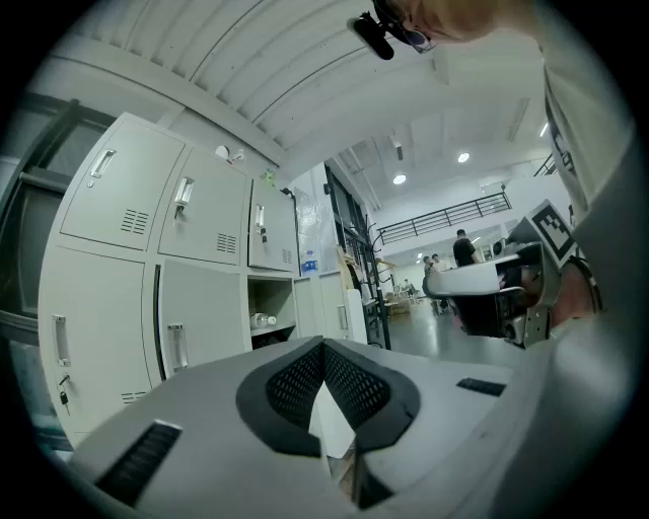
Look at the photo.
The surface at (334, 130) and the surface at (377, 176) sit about 4.16 m from each other.
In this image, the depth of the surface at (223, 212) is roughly 0.48 m.
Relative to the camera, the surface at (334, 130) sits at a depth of 1.19 m.
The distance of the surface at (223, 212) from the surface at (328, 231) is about 0.76 m.
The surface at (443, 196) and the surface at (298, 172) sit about 5.90 m from each other.
